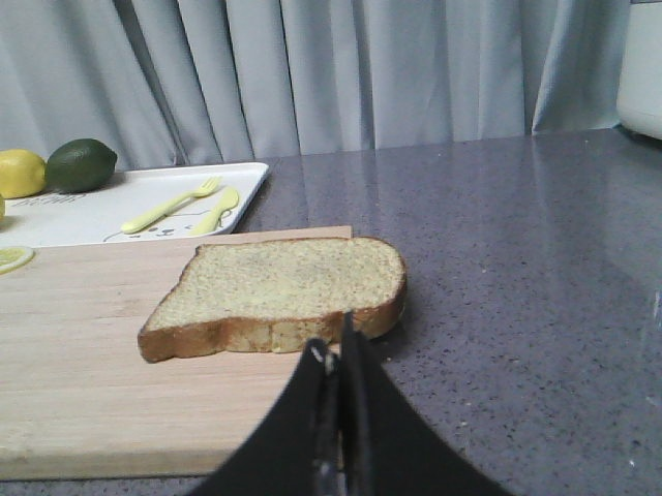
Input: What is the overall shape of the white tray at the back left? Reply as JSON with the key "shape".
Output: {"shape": "rectangular"}
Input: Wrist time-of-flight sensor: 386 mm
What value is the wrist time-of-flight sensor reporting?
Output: 386 mm
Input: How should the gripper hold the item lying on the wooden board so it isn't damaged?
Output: Gently, without squashing it
Input: How far away from the viewer does the spot at (153, 354) sit (metres)?
Output: About 0.266 metres
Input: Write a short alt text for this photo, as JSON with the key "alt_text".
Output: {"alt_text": "A slice of bread on a wooden board, with a white tray holding pale yellow utensils behind it on a dark speckled counter."}
